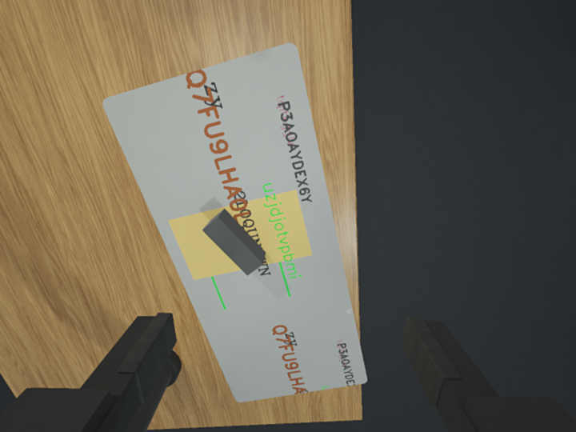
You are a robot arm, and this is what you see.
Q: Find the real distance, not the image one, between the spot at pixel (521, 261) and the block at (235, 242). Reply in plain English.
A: The real-world distance between the spot at pixel (521, 261) and the block at (235, 242) is approximately 170.2 cm.
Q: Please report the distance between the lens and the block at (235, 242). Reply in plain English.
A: Seen from the camera, the block at (235, 242) lies at a depth of 36.6 cm.
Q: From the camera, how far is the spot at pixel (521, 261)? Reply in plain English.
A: The scene depth at the spot at pixel (521, 261) is 143.5 cm.
